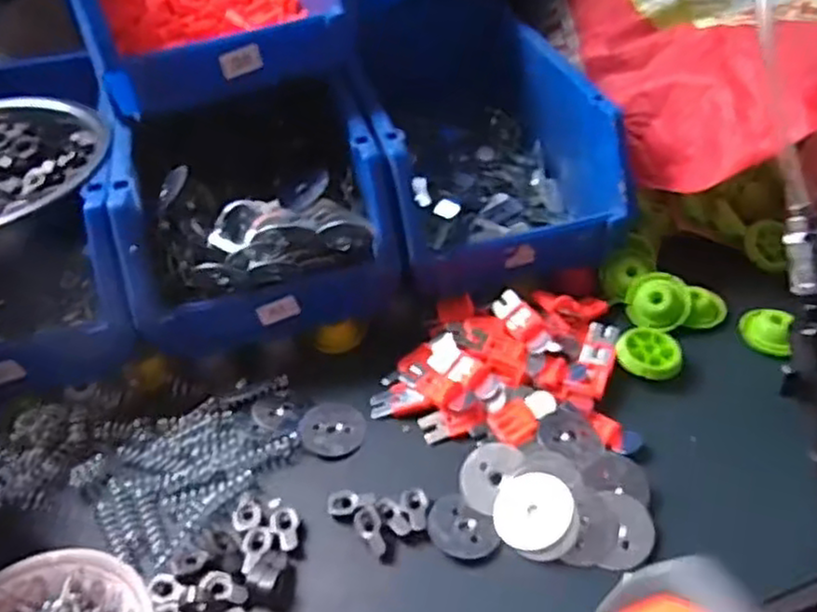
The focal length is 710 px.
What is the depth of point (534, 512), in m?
0.45
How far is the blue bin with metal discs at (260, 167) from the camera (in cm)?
62.2
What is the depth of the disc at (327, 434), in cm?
52.2
